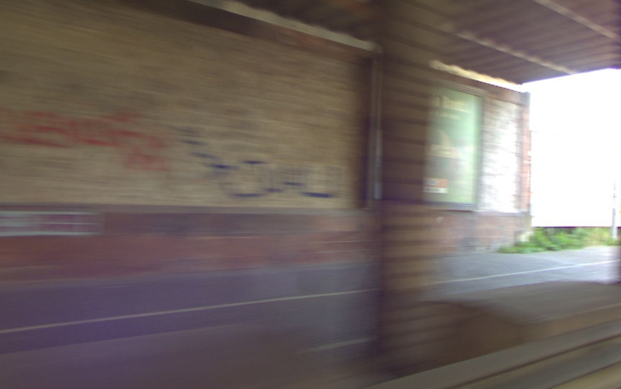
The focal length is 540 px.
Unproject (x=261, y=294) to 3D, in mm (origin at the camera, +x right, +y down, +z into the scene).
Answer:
(-625, 1249, 7106)

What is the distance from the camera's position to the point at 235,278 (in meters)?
8.26

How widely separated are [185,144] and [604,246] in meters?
12.1

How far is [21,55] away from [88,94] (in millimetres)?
915

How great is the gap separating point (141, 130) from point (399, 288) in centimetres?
451

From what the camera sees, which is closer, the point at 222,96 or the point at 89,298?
the point at 89,298

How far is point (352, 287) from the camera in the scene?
25.2 feet

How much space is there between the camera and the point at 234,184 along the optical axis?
9458mm

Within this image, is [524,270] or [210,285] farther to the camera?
[524,270]

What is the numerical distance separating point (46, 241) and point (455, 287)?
5.78m

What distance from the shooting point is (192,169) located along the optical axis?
29.5 ft

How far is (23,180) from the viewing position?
25.1ft

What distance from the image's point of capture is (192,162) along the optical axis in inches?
355

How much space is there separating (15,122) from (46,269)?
75.3 inches

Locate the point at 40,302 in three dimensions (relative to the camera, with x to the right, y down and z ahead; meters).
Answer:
(-3.02, 1.16, 6.37)

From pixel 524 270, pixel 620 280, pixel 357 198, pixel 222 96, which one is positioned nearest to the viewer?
pixel 620 280

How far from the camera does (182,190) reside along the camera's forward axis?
890 cm

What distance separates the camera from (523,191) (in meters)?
14.4

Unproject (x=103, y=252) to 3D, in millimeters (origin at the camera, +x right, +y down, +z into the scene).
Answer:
(-2957, 798, 8095)

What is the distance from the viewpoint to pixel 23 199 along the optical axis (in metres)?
7.64

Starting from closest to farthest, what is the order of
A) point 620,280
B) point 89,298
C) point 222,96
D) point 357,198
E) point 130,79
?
point 620,280 → point 89,298 → point 130,79 → point 222,96 → point 357,198

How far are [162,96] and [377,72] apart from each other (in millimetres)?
6177

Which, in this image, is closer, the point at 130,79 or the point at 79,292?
the point at 79,292
